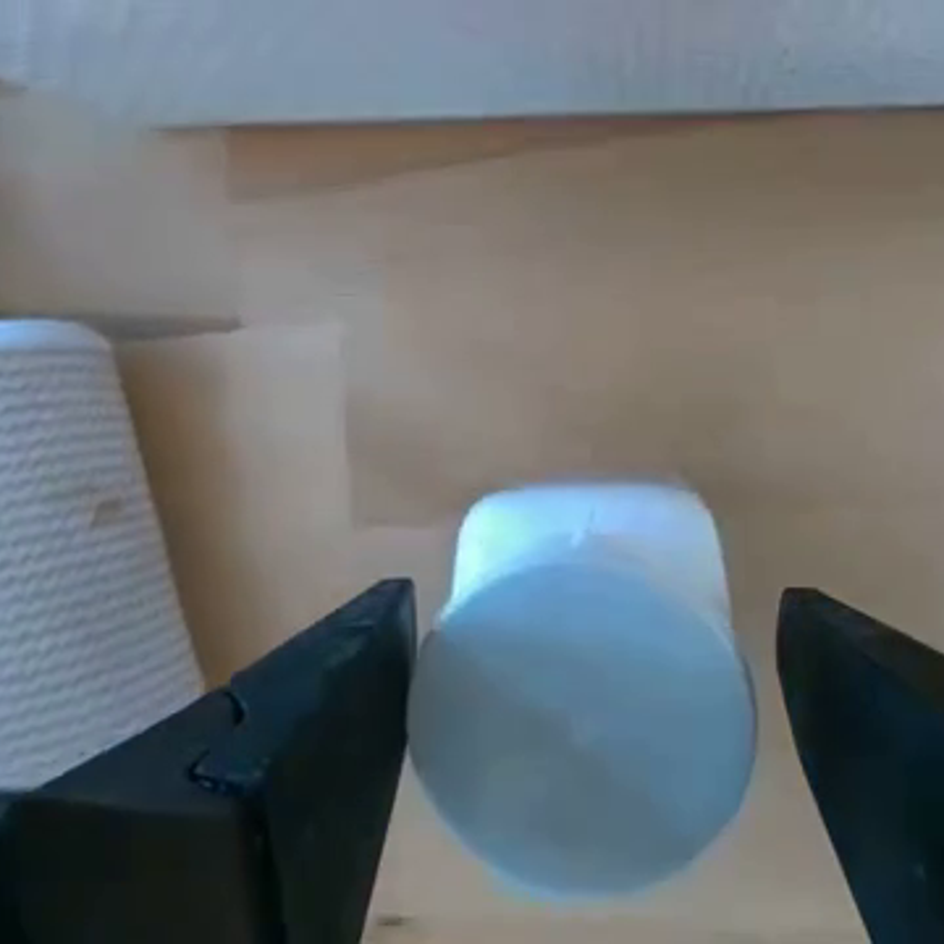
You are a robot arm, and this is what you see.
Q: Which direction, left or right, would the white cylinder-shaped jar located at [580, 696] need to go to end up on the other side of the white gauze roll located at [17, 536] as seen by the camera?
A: left
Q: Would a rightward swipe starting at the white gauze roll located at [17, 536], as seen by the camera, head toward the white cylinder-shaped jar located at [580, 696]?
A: yes
